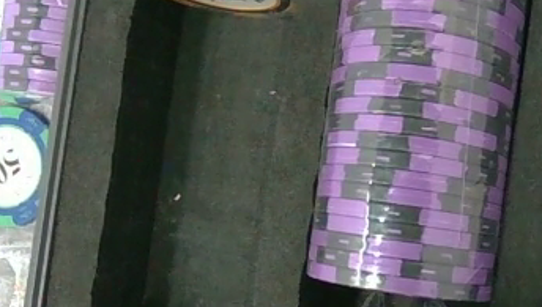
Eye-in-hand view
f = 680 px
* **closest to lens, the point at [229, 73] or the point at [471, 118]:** the point at [471, 118]
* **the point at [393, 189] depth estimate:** 0.126 m
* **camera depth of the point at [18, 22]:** 0.203 m
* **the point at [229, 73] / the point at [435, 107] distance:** 0.073 m
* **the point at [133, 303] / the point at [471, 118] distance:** 0.101 m
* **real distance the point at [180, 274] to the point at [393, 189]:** 0.077 m
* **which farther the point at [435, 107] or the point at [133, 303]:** the point at [133, 303]
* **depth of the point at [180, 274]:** 0.182 m
